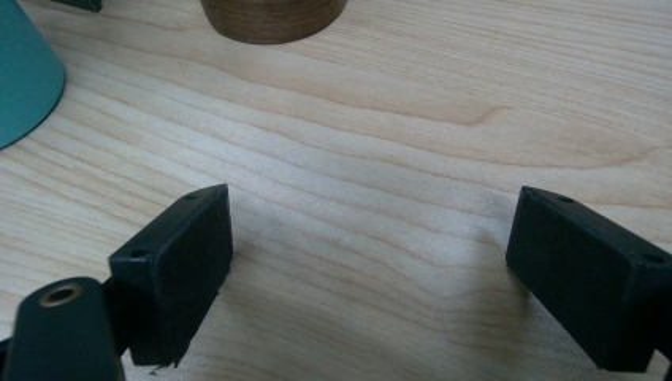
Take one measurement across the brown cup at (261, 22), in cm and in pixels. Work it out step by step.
Physical size ≈ 4.9 cm
Edge pixels: (211, 22), (330, 22)
Size in the image = 330 - 211 = 119 px
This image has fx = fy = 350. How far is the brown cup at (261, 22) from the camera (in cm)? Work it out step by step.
Distance from the camera = focal length × physical size / size in the image = 350 × 4.9 / 119 = 14.4 cm
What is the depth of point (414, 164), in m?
0.116
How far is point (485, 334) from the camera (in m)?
0.091
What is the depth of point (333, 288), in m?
0.097
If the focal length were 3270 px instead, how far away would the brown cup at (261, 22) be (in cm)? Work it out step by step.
Distance from the camera = focal length × physical size / size in the image = 3270 × 4.9 / 119 = 134.6 cm
